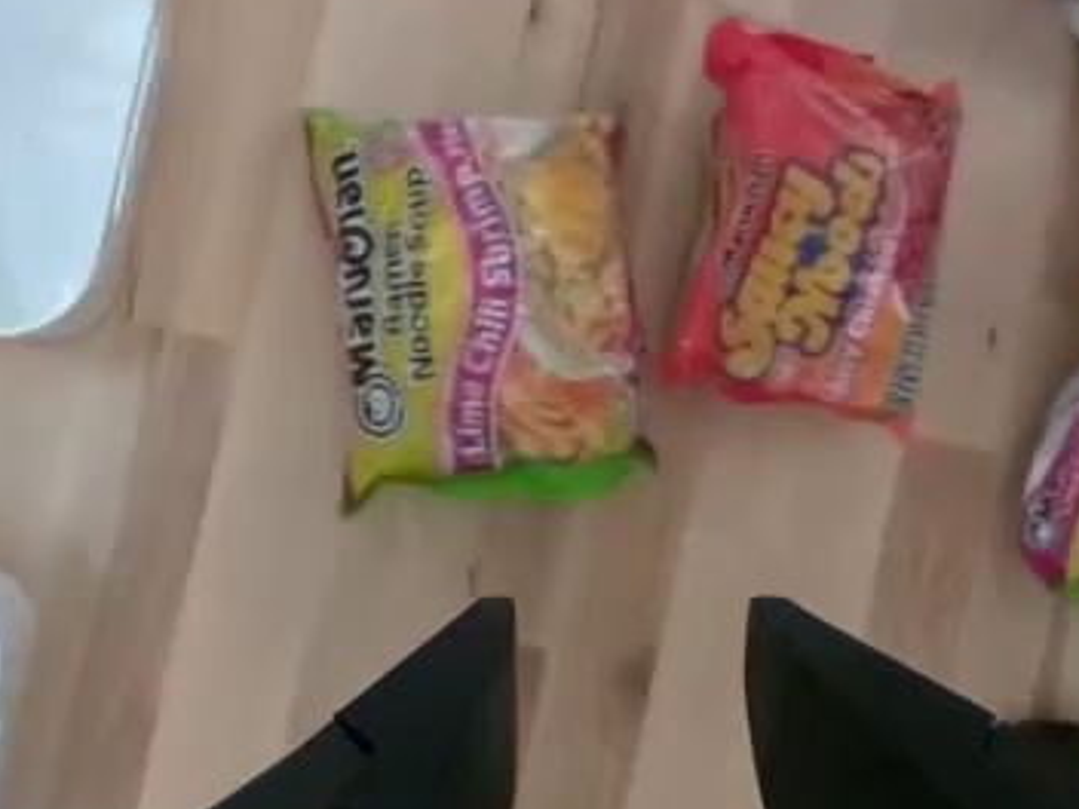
Tip to tip, the packet @ <807, 311> measures about 12.5 centimeters.
From the lens, the packet @ <807, 311> is about 35.3 centimeters away.
